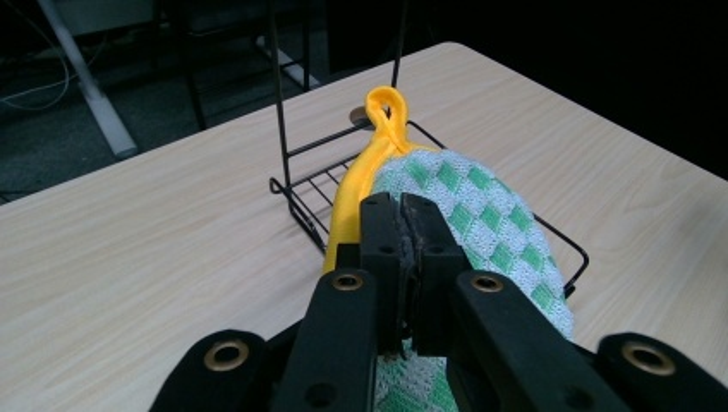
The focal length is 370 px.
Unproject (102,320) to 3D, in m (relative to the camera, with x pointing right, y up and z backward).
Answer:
(-0.182, -0.079, -0.256)

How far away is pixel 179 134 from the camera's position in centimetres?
136.0

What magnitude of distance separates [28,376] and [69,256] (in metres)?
0.090

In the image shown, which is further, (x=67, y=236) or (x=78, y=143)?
(x=78, y=143)

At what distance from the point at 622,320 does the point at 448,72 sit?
0.369 meters

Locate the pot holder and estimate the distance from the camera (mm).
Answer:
(467, 201), 152 mm

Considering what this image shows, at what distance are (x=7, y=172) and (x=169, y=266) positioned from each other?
137.5 centimetres

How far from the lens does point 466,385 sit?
0.072 metres

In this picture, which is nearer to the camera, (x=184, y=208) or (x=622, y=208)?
(x=184, y=208)

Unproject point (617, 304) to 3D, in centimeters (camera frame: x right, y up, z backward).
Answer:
(20.1, -7.8, -29.4)

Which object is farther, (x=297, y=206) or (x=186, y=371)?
(x=297, y=206)

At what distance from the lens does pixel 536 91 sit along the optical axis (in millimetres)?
504

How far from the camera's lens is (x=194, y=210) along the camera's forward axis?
1.068 feet

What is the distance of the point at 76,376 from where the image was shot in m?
0.232

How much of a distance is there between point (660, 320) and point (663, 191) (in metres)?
0.169

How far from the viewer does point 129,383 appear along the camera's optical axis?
231mm

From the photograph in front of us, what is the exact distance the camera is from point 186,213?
32.3cm

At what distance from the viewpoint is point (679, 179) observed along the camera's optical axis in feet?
1.327
